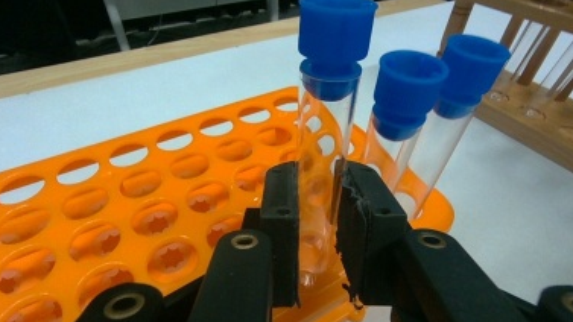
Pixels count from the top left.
Query: How long would the blue cap at pixel x=414, y=73 be if I held it up to a ruler, in inches? Answer in a sentence.
Result: I'd say 0.9 inches.
Query: Looking at the picture, what's the actual width of the blue cap at pixel x=414, y=73, in inches? Tell me briefly.
Result: 0.6 inches or so.
Query: between the blue-capped test tube at pixel x=338, y=18 and the blue cap at pixel x=414, y=73 which is further from camera
Answer in a sentence.
Result: The blue cap is farther.
